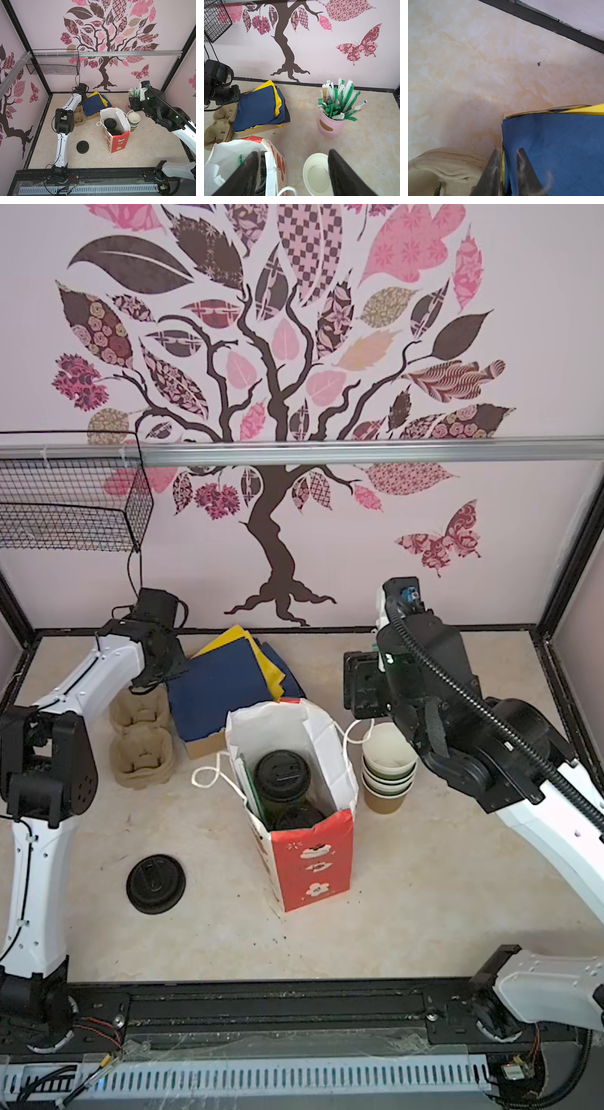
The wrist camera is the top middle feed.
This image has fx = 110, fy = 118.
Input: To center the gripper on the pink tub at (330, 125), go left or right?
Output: Right.
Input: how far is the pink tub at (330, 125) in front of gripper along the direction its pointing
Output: 23.6 cm.
